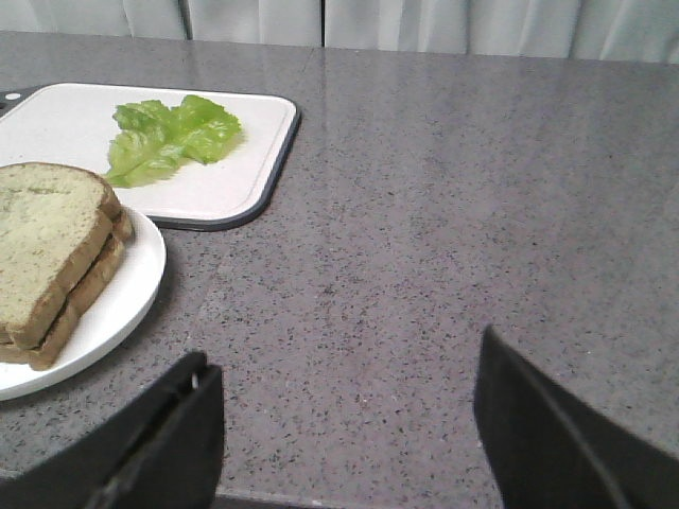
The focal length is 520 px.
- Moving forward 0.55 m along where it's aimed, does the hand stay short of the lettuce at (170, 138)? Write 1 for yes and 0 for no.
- 0
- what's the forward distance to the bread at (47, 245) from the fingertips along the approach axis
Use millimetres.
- I'd say 197 mm.
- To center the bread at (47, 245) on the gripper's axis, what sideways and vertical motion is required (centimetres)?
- It's 18 cm left and 4 cm down in the gripper's frame.
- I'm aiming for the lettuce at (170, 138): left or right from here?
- For the lettuce at (170, 138), it's left.
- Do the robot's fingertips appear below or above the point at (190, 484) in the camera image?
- The robot's fingertips appear above the point at (190, 484) in the camera image.
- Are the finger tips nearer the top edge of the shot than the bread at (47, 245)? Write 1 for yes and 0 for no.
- 0.
